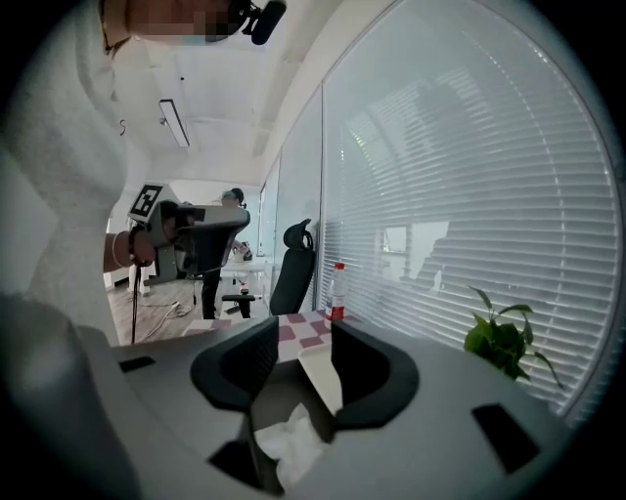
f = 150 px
Q1. Which is farther out, the point at (277, 222) or the point at (234, 132)?
A1. the point at (234, 132)

Q2. What's the range from the camera to the point at (368, 178) in cm?
A2. 54.8 centimetres

Q3. Depth estimate for the point at (263, 121), please. (in cm)
A3. 233.3 centimetres

Q4. Which one is farther, camera-wise: the point at (284, 349) or the point at (178, 251)?
A4. the point at (284, 349)

Q5. How far is the point at (234, 132) away from the point at (263, 121) in cm?
A5. 72.1 centimetres

Q6. How much distance separates the camera from the point at (299, 205) in cm?
A6. 117.6 centimetres

Q7. how far away is the point at (368, 178) from the point at (299, 205)
(in cm)
A7. 70.1 centimetres

